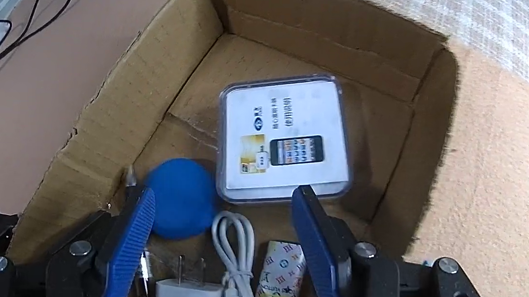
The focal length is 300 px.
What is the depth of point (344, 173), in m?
0.14
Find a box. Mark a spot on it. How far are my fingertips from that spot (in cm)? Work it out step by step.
Where the fingertips would meet: pixel (224, 196), depth ≈ 12.9 cm
Box: pixel (293, 117), depth ≈ 15.5 cm
Ahead = object depth - fingertip depth = 15.5 - 12.9 = 2.6 cm
Right of the fingertips ≈ 3.7 cm
Down from the fingertips ≈ -3.5 cm
Total distance = sqrt(ahead^2 + right^2 + down^2) = sqrt(2.6^2 + 3.7^2 + (-3.5)^2) = 5.7 cm
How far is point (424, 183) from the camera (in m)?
0.10
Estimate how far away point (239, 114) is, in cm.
16.6
